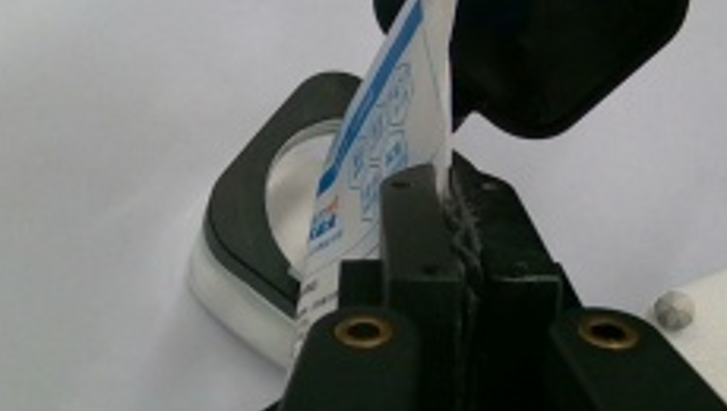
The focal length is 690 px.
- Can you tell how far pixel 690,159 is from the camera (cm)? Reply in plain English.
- In this image, the depth of pixel 690,159 is roughly 36.8 cm.
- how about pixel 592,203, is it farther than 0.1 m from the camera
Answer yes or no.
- yes
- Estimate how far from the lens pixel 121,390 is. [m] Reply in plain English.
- Looking through the camera, pixel 121,390 is about 0.240 m away.
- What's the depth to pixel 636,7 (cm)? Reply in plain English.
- The range from the camera to pixel 636,7 is 17.3 cm.
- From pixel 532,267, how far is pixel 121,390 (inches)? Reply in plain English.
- The distance of pixel 532,267 from pixel 121,390 is about 7.7 in.
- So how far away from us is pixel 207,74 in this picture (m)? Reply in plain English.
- From the lens, pixel 207,74 is about 0.294 m away.
